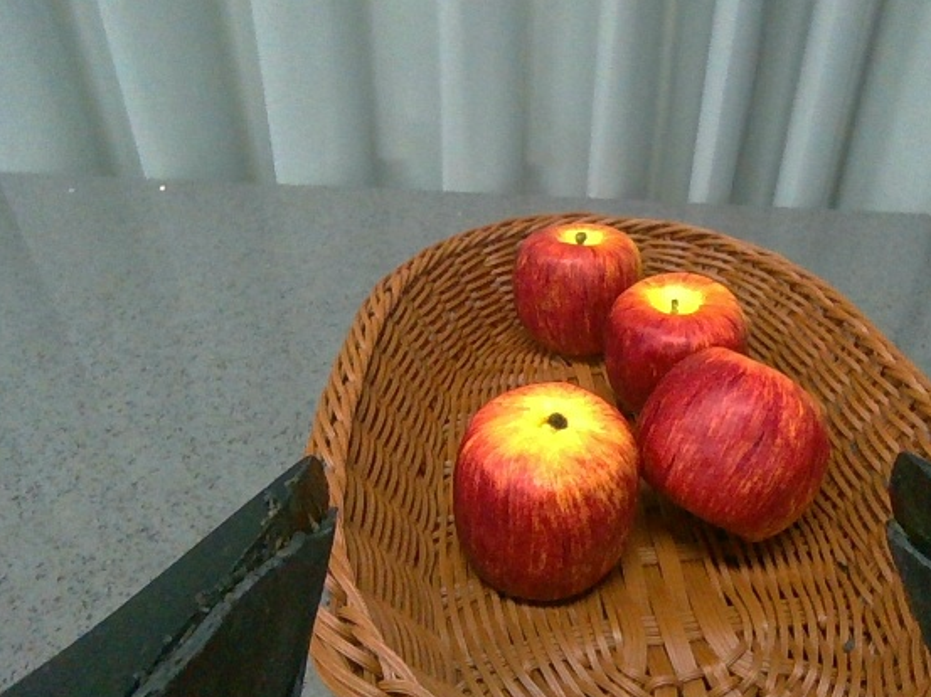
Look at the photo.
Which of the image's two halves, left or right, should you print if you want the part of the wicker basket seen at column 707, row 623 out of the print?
Left.
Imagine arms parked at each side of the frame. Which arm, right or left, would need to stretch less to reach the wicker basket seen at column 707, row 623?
Right.
